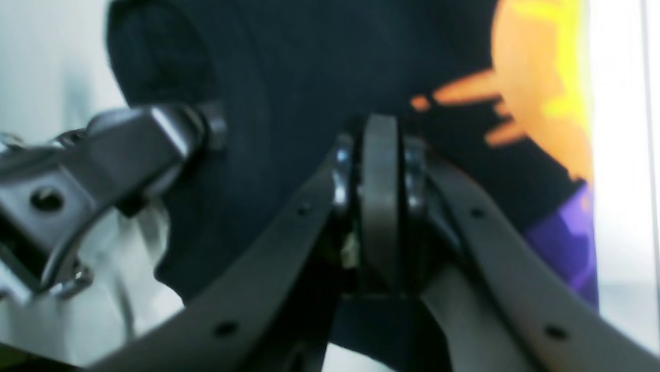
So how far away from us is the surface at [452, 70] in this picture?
roughly 16.9 cm
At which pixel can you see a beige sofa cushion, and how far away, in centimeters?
not found
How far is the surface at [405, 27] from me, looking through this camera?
roughly 18.0 cm
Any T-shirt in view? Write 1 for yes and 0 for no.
1
